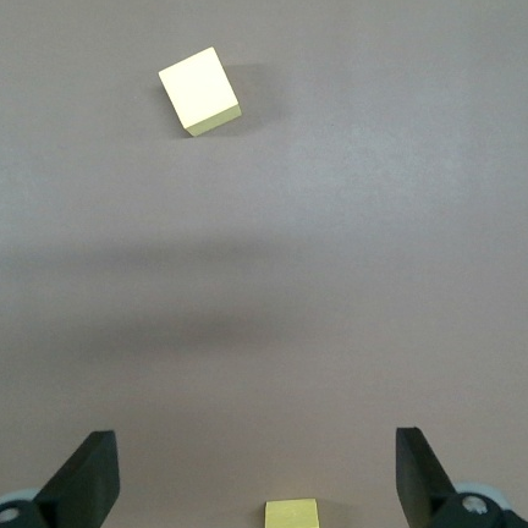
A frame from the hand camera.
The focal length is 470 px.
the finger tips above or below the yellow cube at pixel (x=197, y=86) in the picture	below
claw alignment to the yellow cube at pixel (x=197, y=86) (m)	left by 0.077, then up by 0.200
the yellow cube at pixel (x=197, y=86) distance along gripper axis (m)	0.330
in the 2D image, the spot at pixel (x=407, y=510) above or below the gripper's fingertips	below
